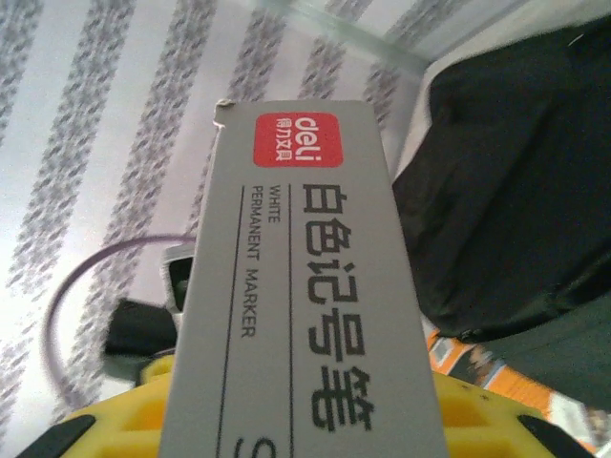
Measure how far the spot at x=97, y=130 and the box @ x=305, y=277 are from each other. Report lengths in cm.
Answer: From the spot at x=97, y=130 to the box @ x=305, y=277 it is 75.1 cm.
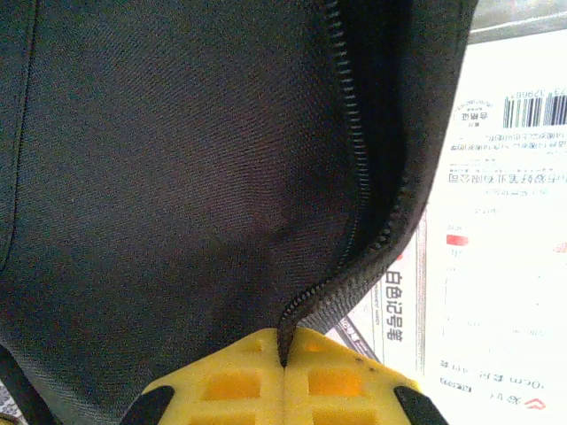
Measure how far the spot at x=163, y=122 and the white leaflet @ x=496, y=221 are from each other. Report lengths in cm.
Answer: From the spot at x=163, y=122 to the white leaflet @ x=496, y=221 it is 17.7 cm.
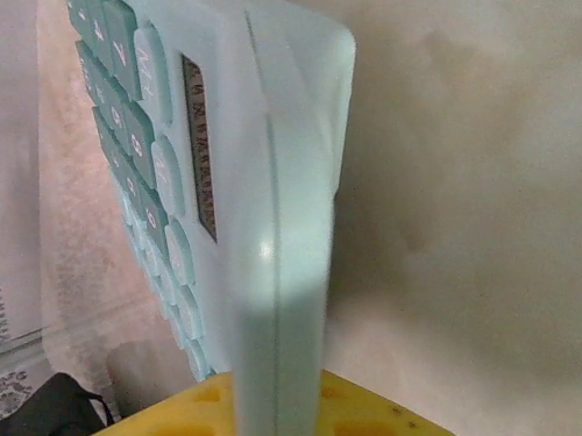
Measure how far the pale blue calculator @ x=247, y=173 and the spot at x=505, y=57 are from each other. Report lengths in cm.
Answer: From the pale blue calculator @ x=247, y=173 to the spot at x=505, y=57 it is 4.8 cm.
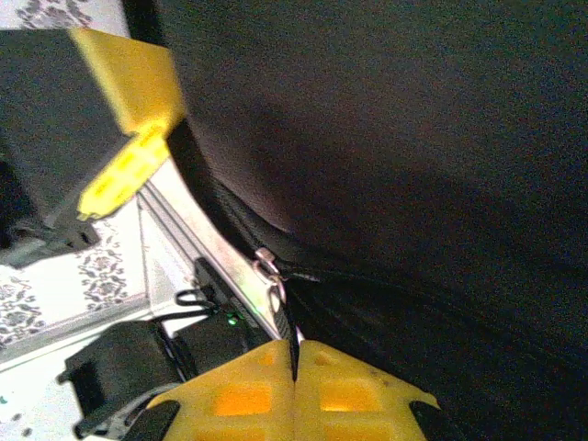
Measure how far the spot at x=24, y=412 and the spot at x=214, y=378 are from each other. Report lengths in cm.
Answer: From the spot at x=24, y=412 to the spot at x=214, y=378 it is 29.5 cm.
